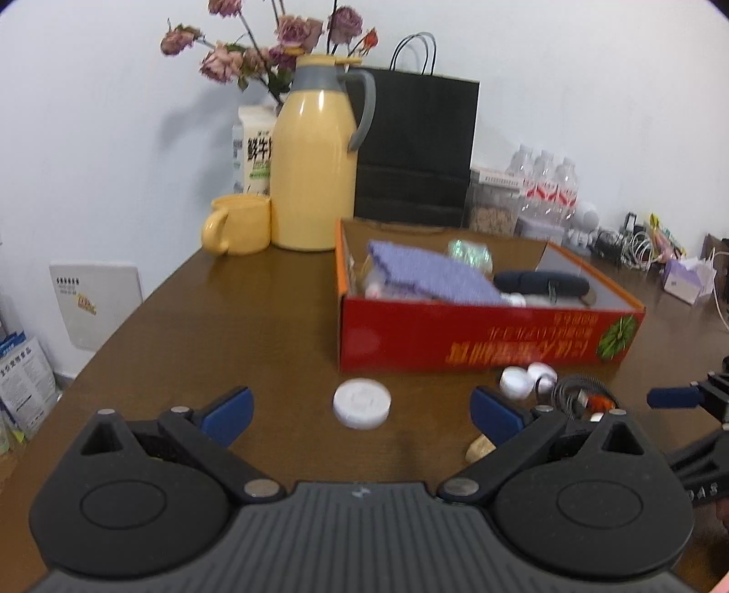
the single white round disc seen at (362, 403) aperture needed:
4.1 centimeters
